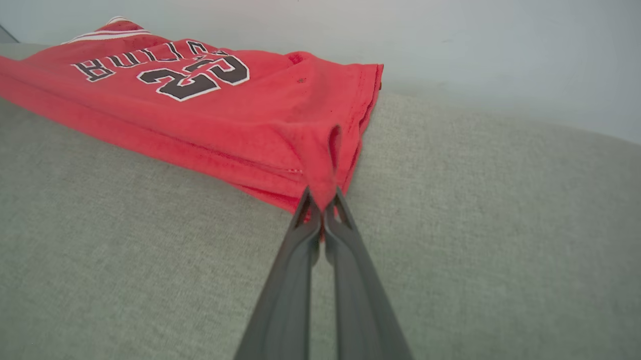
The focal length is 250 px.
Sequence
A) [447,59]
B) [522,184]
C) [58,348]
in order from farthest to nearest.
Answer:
[447,59], [522,184], [58,348]

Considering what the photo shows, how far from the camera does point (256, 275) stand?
0.498ft

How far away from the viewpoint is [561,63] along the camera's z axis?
294 mm

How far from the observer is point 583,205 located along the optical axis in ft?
0.583

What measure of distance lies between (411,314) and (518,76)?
0.354 metres

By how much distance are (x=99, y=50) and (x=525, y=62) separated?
19.24 inches

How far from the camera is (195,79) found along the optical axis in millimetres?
214

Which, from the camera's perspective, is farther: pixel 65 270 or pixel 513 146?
pixel 513 146

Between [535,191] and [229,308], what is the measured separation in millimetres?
228

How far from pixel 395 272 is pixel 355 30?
1.050 ft

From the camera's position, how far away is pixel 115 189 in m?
0.186

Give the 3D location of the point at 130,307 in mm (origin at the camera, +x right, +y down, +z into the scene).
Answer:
(-113, 76, 143)

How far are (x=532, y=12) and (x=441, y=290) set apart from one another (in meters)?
0.321

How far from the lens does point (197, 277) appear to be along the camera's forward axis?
15.1 cm

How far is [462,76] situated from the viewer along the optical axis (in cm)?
34.7

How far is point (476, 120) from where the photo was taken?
22.9cm

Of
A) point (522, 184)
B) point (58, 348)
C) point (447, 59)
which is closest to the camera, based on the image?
point (58, 348)

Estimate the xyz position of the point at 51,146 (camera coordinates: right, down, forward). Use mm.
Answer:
(-245, -31, 213)

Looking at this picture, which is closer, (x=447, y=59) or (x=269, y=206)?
(x=269, y=206)

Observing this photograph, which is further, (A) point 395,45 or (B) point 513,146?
(A) point 395,45

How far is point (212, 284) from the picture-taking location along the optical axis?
15.0 centimetres

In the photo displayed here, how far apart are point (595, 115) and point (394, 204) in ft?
1.264

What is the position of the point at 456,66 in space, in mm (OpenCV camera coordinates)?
(188, -157, 339)
